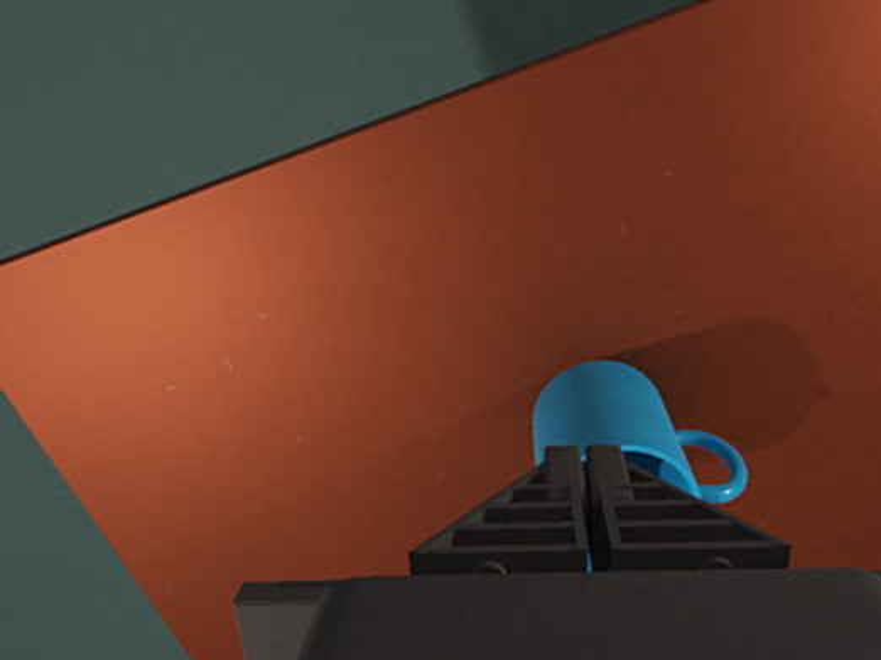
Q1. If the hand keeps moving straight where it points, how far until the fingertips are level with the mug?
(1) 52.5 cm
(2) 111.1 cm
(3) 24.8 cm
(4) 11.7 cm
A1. (3) 24.8 cm

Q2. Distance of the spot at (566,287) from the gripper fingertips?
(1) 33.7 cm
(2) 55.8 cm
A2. (1) 33.7 cm

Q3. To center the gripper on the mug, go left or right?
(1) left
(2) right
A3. (2) right

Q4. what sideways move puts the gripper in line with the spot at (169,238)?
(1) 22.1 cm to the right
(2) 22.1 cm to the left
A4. (2) 22.1 cm to the left

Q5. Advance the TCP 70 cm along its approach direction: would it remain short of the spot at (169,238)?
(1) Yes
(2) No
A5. (2) No

